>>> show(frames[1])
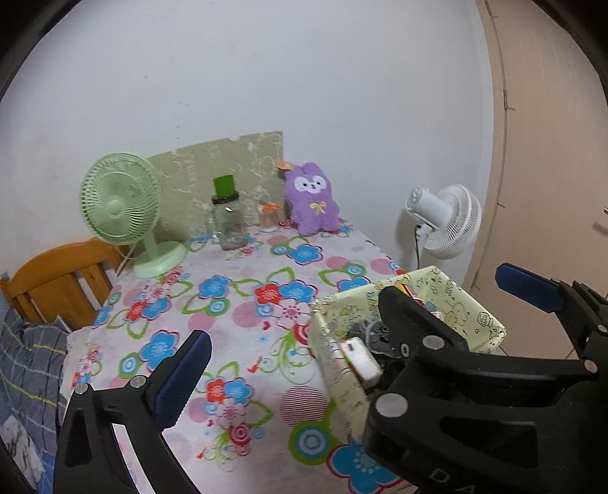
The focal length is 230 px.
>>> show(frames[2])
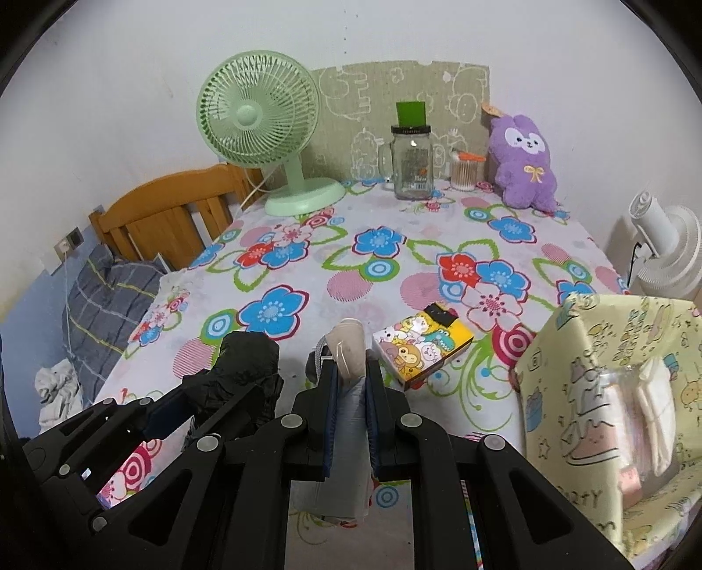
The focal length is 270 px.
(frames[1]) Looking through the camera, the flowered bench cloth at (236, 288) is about 45.3 centimeters away.
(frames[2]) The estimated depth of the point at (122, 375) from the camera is 24.9 centimeters.
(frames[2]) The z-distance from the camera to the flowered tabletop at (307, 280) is 33.2 centimeters.
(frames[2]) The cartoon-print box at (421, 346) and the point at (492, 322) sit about 9.4 centimeters from each other.
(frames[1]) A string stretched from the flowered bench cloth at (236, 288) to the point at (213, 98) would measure 52.5 centimeters.
